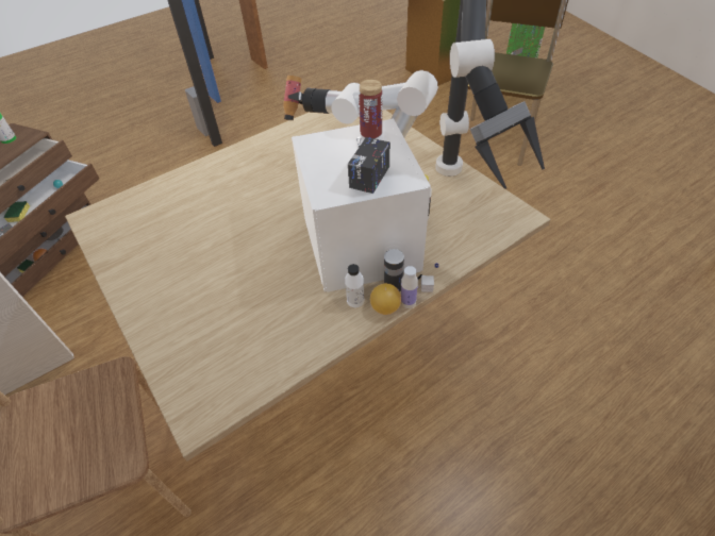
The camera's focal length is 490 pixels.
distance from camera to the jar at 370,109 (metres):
1.27
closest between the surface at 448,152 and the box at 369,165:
box at 369,165
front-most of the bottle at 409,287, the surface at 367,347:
bottle at 409,287
